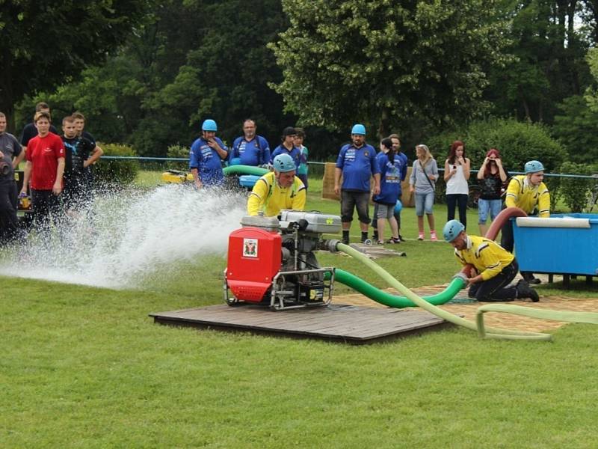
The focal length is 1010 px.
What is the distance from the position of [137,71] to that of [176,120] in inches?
256

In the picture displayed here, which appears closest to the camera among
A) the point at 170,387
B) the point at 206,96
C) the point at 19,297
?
the point at 170,387

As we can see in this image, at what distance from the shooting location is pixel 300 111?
43.0m

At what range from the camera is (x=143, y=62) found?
76188 millimetres

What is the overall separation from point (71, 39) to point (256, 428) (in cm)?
1930

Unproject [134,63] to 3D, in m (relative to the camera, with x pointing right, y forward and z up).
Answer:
(-12.42, 76.19, 12.14)

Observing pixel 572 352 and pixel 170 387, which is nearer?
pixel 170 387

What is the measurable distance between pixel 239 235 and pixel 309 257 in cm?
79

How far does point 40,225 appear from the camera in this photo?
42.9 ft

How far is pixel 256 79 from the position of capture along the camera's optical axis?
67.8 metres

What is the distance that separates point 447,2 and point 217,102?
32.3 m

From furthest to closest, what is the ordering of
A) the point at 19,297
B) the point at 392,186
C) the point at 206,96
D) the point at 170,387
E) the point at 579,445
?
1. the point at 206,96
2. the point at 392,186
3. the point at 19,297
4. the point at 170,387
5. the point at 579,445

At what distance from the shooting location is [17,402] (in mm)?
6113

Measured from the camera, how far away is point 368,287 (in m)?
10.2

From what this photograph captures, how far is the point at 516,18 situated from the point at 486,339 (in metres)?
57.8

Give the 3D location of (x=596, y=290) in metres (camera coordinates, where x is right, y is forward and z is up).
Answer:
(3.75, 12.72, -0.84)

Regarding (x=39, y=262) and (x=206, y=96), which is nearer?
(x=39, y=262)

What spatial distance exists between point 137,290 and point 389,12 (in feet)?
92.2

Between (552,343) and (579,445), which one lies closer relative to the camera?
(579,445)

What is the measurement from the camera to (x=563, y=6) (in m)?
66.3

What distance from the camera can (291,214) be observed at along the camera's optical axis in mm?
9766

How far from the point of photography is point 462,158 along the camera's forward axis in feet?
59.1

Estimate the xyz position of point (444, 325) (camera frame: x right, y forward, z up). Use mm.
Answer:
(1312, 9086, -908)
